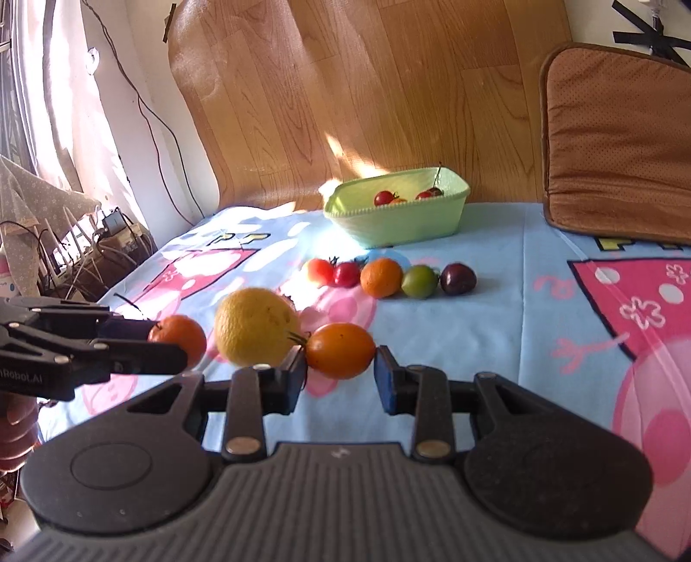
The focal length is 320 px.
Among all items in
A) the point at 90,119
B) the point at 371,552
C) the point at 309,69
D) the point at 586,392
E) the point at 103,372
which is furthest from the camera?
the point at 90,119

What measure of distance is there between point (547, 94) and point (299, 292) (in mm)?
421

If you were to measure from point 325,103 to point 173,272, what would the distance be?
38.4cm

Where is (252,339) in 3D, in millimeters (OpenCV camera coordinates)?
(-58, 42, 213)

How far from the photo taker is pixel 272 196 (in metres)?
0.661

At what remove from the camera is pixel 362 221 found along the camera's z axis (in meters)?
0.348

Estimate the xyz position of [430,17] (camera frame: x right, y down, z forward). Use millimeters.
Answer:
(129, -358, 323)

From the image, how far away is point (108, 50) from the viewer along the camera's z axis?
51.3 centimetres

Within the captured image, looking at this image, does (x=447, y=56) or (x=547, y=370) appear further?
(x=447, y=56)

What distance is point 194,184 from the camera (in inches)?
30.31

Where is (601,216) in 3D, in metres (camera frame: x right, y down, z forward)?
(0.314, -0.072, 0.282)

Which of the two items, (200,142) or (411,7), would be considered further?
(200,142)

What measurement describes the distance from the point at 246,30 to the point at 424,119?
0.376 m

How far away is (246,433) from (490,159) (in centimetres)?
49.6

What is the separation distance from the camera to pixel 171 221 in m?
0.783

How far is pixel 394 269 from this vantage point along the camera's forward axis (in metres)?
0.273

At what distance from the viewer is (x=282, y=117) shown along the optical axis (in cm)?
55.5

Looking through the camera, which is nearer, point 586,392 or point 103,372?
point 103,372

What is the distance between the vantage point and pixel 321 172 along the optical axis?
591 mm

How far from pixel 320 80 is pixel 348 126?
0.097 meters

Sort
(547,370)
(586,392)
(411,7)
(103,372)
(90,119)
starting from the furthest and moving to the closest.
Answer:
(90,119) > (411,7) > (547,370) > (586,392) > (103,372)

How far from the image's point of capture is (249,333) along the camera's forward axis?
21.2cm

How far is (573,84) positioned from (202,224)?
784 millimetres
